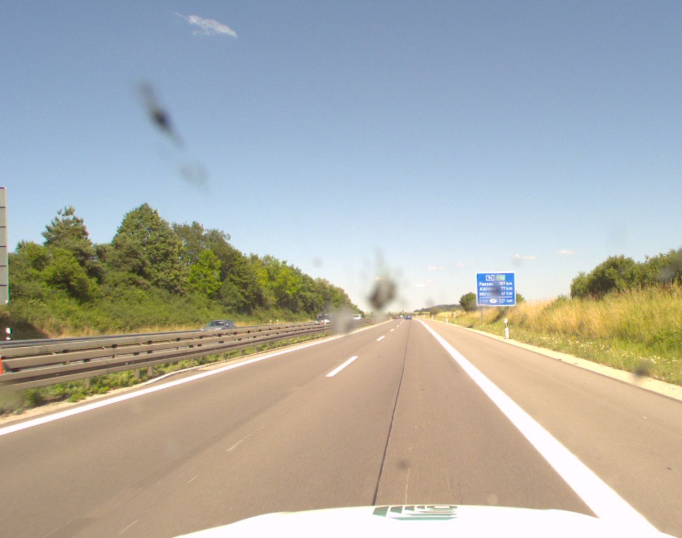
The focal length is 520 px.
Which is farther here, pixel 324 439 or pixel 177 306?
pixel 177 306

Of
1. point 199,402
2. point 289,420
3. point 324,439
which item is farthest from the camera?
point 199,402

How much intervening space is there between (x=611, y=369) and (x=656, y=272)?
12.1 metres

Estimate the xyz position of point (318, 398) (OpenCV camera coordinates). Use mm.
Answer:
(-343, 2330, 9357)

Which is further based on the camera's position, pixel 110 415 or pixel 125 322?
pixel 125 322

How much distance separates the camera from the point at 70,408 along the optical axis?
9.50 meters

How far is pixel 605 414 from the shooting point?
22.4ft

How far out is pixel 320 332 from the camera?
39477 mm

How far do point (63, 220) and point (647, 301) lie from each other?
4782cm

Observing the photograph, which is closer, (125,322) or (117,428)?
(117,428)

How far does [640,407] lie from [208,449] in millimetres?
6049

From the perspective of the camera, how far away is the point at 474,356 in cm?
1643

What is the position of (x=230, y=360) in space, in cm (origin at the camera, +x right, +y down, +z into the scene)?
(-380, 331, 1913)

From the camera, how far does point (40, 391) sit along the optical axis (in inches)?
418

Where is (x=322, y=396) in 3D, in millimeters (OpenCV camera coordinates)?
(-278, 2366, 9699)

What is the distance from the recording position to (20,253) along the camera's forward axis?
42.3m

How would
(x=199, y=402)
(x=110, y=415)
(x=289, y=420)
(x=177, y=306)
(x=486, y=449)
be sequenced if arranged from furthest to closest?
1. (x=177, y=306)
2. (x=199, y=402)
3. (x=110, y=415)
4. (x=289, y=420)
5. (x=486, y=449)

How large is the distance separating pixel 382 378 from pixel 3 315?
32.0 metres

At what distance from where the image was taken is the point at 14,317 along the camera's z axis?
1395 inches

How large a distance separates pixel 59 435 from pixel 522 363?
10849 millimetres

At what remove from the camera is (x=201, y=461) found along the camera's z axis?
18.3 ft

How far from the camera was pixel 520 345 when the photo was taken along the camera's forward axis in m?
20.7

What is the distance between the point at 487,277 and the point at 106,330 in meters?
31.9
